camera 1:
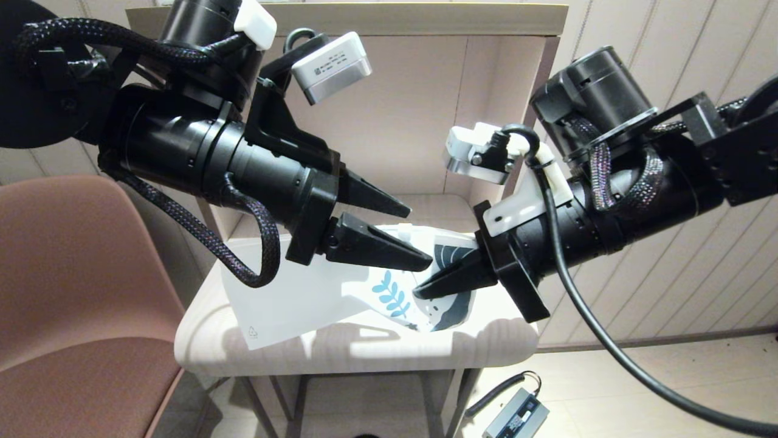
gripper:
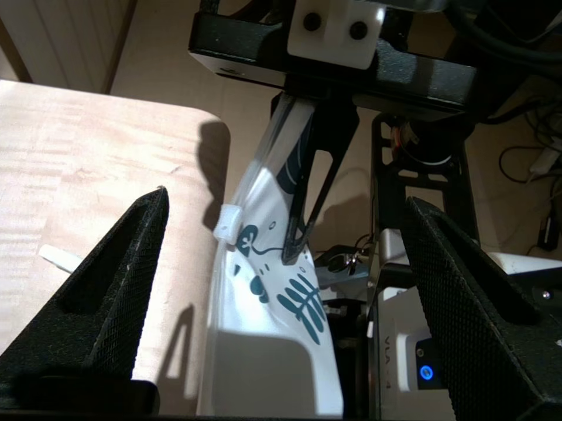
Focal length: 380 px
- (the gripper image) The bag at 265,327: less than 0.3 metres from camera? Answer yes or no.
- yes
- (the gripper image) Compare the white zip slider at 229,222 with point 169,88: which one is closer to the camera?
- the white zip slider at 229,222
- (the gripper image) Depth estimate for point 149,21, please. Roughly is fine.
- about 1.36 metres
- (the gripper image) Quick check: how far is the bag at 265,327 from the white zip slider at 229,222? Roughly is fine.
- about 0.04 metres
